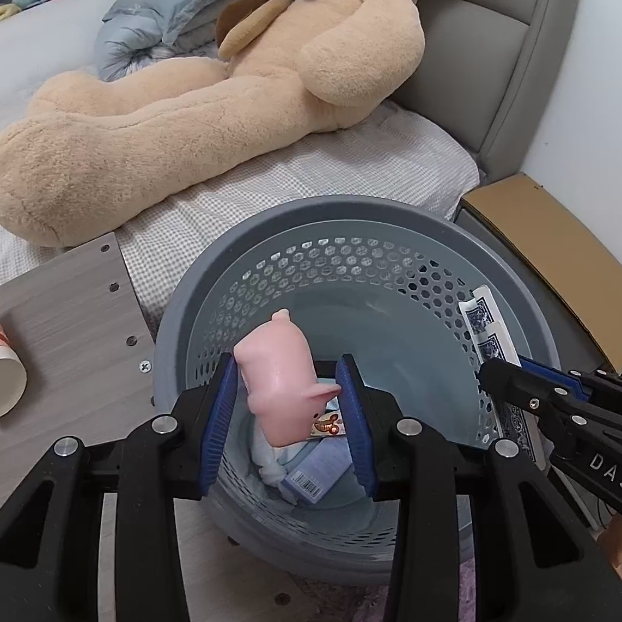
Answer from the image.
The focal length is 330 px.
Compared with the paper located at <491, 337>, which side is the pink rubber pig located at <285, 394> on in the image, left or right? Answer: left
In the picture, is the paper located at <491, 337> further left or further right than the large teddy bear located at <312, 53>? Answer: right
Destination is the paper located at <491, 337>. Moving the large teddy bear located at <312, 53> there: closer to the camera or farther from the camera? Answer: closer
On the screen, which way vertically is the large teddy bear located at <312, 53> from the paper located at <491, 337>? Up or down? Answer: up
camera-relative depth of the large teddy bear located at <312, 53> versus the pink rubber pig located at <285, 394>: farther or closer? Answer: farther
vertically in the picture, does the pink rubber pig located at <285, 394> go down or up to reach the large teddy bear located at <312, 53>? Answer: up
